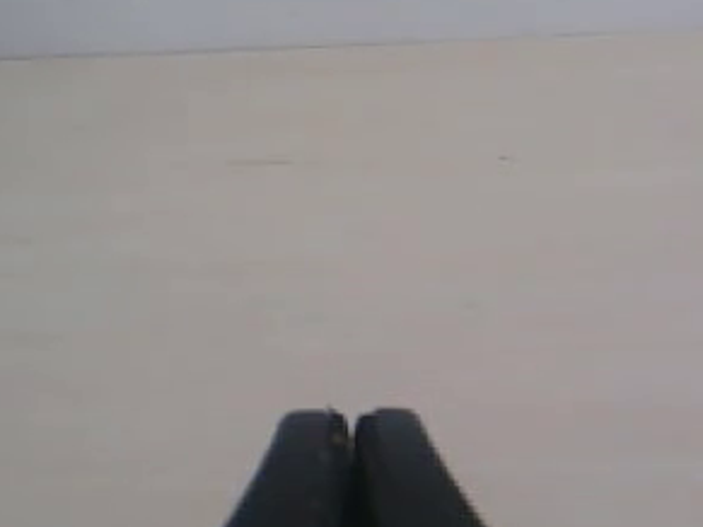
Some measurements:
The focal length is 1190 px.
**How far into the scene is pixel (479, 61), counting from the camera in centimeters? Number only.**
67.2

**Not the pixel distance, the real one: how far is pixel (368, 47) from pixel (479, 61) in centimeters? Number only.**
6.8

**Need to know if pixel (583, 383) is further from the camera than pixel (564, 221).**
No

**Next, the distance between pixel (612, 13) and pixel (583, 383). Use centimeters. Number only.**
32.9

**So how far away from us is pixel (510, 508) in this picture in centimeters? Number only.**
38.6

